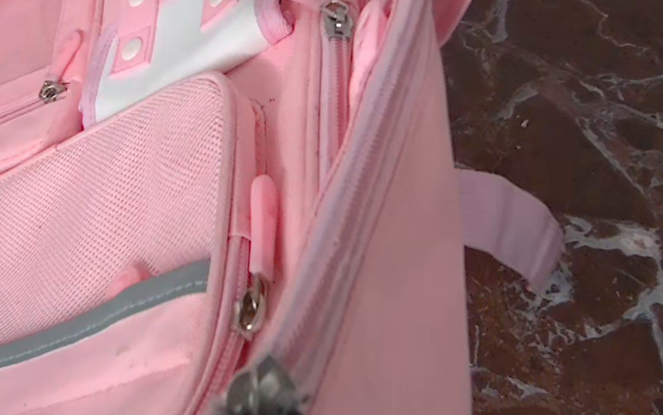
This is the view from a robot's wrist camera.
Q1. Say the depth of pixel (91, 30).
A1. about 10 in

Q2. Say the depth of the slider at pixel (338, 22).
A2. about 8 in

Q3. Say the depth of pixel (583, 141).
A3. about 15 in

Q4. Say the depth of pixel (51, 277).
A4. about 8 in

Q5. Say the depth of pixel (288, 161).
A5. about 7 in

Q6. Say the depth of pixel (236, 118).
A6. about 8 in

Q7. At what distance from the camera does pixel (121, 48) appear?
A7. about 9 in

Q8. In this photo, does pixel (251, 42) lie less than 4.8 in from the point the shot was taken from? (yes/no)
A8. no

